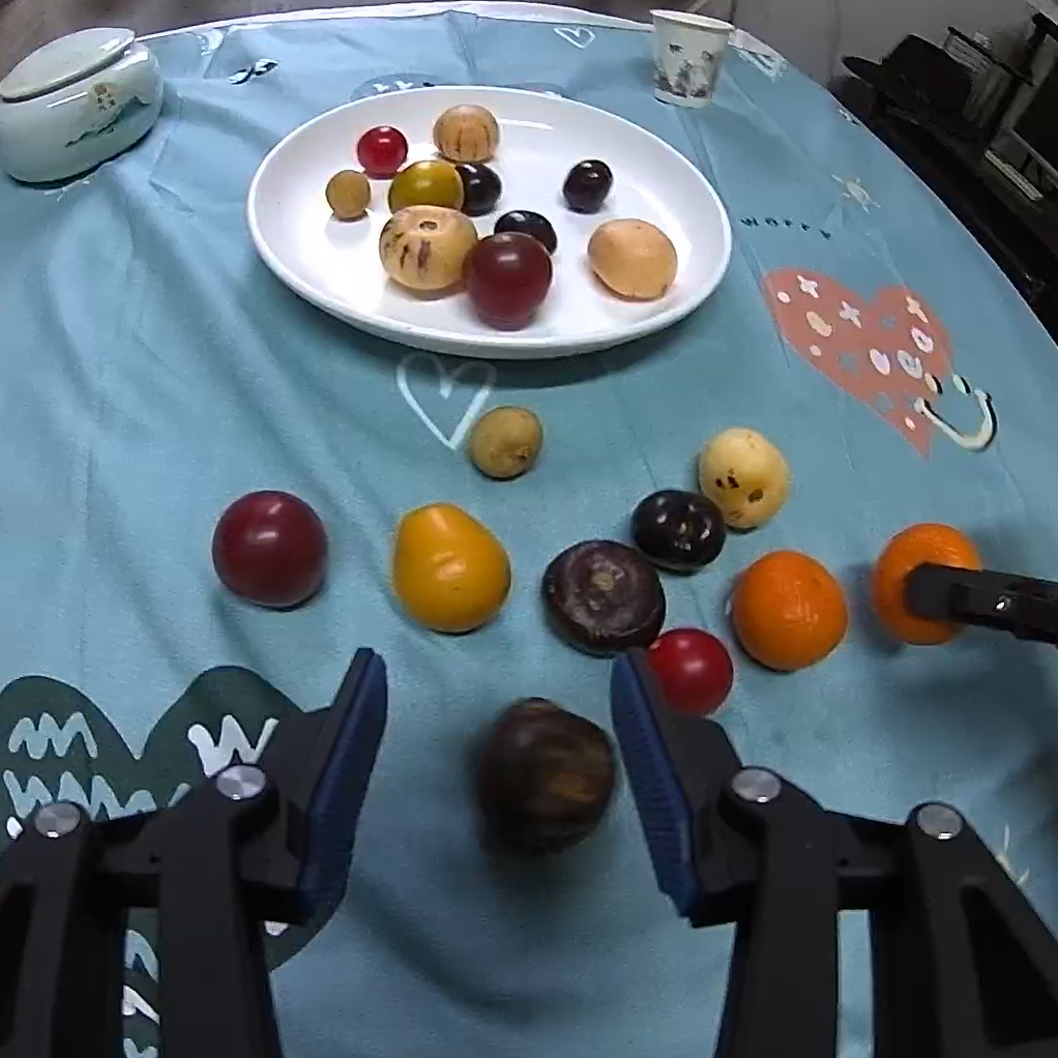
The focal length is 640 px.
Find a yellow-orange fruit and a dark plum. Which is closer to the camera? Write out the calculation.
Yellow-orange fruit: pixel (450, 566), depth ≈ 19.5 cm
Dark plum: pixel (678, 530), depth ≈ 21.7 cm
Comparison: 19.5 < 21.7
Answer: yellow-orange fruit
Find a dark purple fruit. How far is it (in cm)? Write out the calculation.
Location: (603, 595)
Edges: (544, 612), (661, 582)
Size in pixels = sqrt((661 - 544)^2 + (612 - 582)^2) = 121 px
Physical size ≈ 4.1 cm
Distance from the camera = focal length * physical size / size in pixels = 640 * 4.1 / 121 = 21.7 cm
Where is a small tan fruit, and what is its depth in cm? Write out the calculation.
Location: (504, 442)
Edges: (466, 444), (542, 444)
Size in pixels = 542 - 466 = 76 px
Physical size ≈ 2.9 cm
Distance from the camera = focal length * physical size / size in pixels = 640 * 2.9 / 76 = 24.4 cm
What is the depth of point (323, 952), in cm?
15.1
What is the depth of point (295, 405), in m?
0.24
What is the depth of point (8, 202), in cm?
30.9
